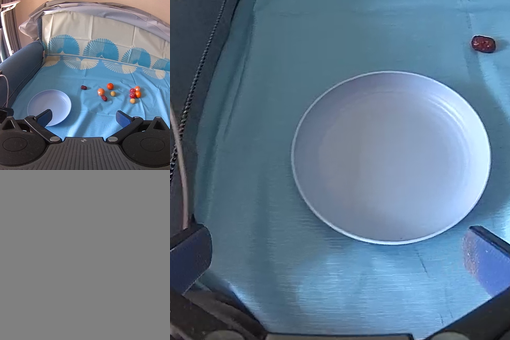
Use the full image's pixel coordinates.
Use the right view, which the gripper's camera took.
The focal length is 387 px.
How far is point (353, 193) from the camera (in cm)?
36.9
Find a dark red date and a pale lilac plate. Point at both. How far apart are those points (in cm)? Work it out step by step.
Dark red date: pixel (483, 43), depth ≈ 45.3 cm
Pale lilac plate: pixel (391, 100), depth ≈ 41.9 cm
Difference across the image ≈ 14.7 cm
Depth difference = 45.3 − 41.9 = 3.4 cm
Distance = √(difference across the image² + depth difference²) = √(14.7² + 3.4²) = 15.1 cm
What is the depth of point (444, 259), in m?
0.331
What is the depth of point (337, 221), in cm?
34.5
